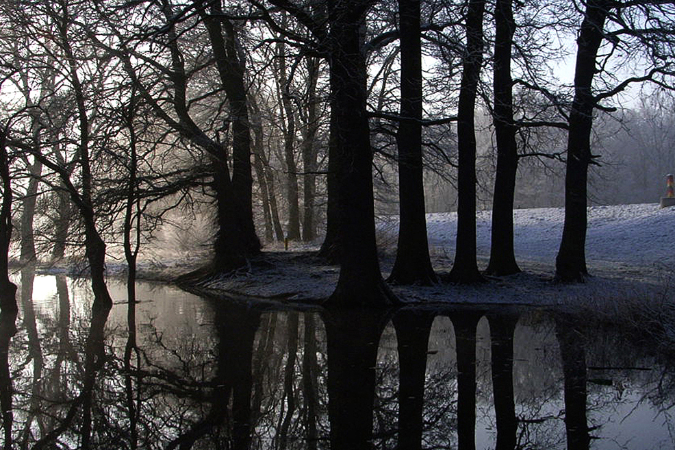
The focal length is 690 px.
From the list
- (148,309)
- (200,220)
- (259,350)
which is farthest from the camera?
(200,220)

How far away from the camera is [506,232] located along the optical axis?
56.3 ft

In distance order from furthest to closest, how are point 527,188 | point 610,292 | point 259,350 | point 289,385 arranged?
point 527,188 → point 610,292 → point 259,350 → point 289,385

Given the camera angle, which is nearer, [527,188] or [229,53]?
[229,53]

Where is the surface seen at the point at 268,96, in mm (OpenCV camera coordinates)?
(-3059, -5676, 30591)

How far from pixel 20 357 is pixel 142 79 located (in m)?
6.88

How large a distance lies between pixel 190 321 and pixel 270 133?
8377mm

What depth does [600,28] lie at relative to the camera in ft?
34.1

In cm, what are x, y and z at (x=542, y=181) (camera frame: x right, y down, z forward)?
(1812, -387, 5979)

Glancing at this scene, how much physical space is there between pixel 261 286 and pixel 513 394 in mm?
12322

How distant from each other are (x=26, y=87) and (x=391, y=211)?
21062 millimetres

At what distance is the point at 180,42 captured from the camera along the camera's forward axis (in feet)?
56.9

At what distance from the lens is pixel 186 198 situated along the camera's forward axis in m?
20.2

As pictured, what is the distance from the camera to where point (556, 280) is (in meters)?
15.9

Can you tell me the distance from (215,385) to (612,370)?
176 inches

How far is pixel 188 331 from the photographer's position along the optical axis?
11823 millimetres

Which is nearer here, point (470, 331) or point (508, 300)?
point (470, 331)

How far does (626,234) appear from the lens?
24.7 metres

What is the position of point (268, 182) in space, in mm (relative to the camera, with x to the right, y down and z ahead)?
(-3118, -1941, 31549)

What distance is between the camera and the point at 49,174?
14.9m

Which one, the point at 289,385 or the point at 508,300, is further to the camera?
the point at 508,300

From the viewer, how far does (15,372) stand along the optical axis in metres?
8.80

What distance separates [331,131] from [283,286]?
14.5ft
